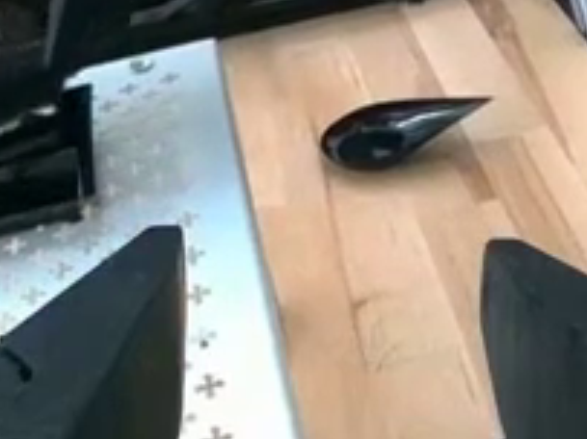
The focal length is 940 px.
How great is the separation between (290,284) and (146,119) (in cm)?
16.6

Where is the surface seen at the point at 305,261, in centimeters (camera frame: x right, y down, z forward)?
(0.5, 2.0, 48.1)

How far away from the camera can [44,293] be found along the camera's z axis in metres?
0.272

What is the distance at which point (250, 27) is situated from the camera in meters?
0.649

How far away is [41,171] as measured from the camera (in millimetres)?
302

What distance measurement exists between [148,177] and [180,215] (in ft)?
0.078

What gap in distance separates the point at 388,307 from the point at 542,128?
15.2 cm

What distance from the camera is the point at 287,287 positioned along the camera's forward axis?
471 millimetres

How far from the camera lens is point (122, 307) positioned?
85mm

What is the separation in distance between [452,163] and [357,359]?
0.141 m

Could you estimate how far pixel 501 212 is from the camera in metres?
0.484

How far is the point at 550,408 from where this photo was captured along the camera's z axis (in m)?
0.089

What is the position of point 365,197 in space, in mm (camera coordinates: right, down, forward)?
(38, -13, 508)

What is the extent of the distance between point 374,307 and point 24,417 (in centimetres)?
39.2

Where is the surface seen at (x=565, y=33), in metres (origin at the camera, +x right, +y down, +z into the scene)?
(0.171, -0.118, 0.589)

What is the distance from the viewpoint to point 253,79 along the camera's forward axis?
0.608 m

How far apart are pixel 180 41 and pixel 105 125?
332mm

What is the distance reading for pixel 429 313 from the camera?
444mm
